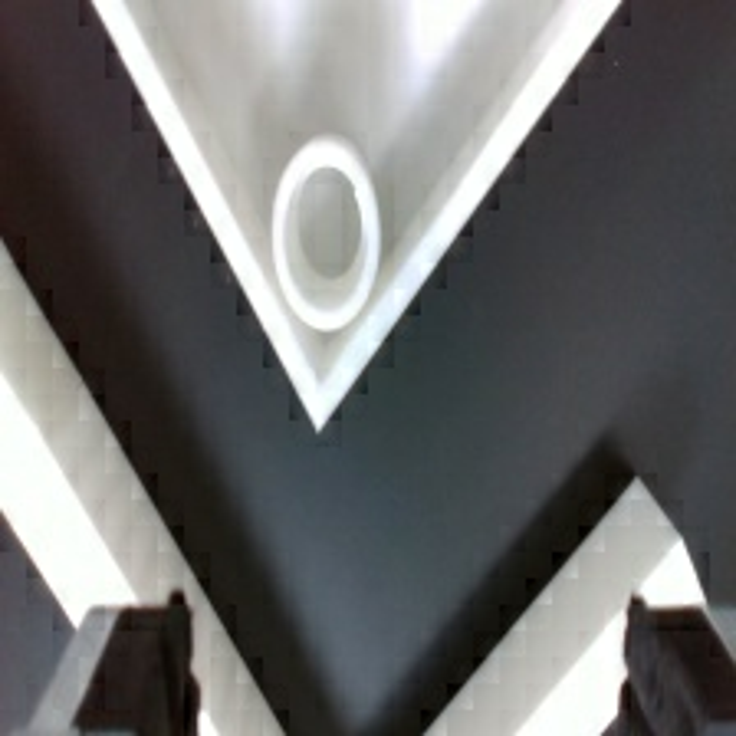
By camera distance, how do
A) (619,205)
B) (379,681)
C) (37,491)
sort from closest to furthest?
(37,491), (619,205), (379,681)

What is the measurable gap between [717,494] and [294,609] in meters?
0.166

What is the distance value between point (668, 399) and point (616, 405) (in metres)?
0.020

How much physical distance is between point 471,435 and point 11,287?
0.158 metres

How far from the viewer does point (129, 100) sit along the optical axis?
0.544 ft

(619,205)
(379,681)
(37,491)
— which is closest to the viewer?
(37,491)

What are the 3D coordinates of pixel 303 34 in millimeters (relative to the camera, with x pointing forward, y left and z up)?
(166, 22, 59)

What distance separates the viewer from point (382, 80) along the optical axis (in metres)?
0.169

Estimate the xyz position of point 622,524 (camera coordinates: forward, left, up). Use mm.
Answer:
(190, -91, -33)

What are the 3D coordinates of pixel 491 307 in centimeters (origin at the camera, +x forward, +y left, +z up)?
(18.5, -4.2, 1.1)

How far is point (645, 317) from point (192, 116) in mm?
159

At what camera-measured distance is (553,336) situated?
188 mm

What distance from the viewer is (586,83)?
0.176 meters

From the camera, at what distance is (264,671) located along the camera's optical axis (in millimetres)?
202

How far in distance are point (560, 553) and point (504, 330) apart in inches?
2.20

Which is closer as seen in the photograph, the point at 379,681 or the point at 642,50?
the point at 642,50

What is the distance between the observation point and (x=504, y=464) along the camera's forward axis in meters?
0.195

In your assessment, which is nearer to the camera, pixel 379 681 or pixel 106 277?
pixel 106 277

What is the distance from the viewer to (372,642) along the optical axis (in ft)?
0.665

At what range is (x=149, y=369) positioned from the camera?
18.0 centimetres

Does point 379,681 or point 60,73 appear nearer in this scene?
point 60,73

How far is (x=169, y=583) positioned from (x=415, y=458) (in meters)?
0.091

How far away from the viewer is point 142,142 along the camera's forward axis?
16.8 centimetres
